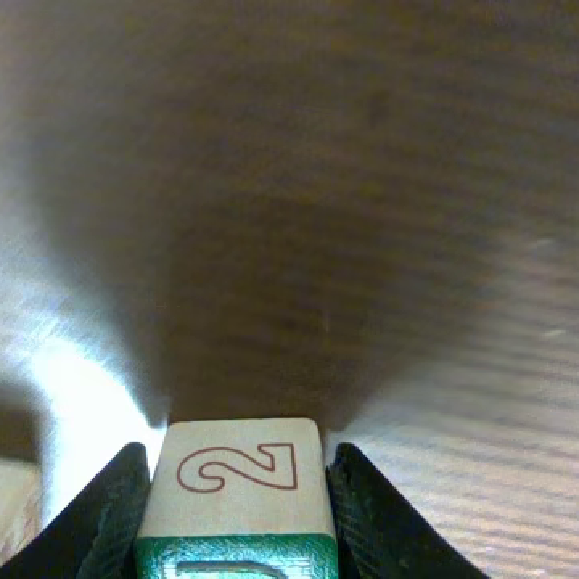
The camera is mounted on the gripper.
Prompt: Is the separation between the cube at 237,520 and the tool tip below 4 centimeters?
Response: yes

